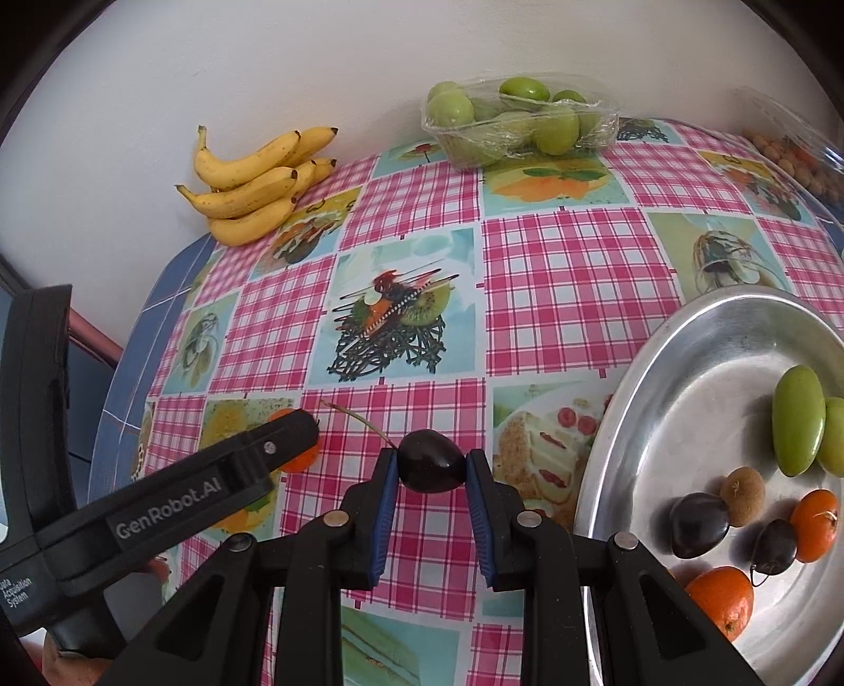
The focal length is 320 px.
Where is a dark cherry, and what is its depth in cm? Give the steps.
Position in the image: (432, 463)
Endpoints: (431, 429), (431, 493)
Span in the image = 493 - 429 = 64 px
True span: about 2.4 cm
Depth = focal length * true span / span in the image = 320 * 2.4 / 64 = 12.0 cm
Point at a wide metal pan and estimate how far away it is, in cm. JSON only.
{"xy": [687, 415], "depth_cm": 12.1}
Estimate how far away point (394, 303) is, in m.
0.21
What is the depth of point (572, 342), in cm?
16.2
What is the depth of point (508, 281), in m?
0.19
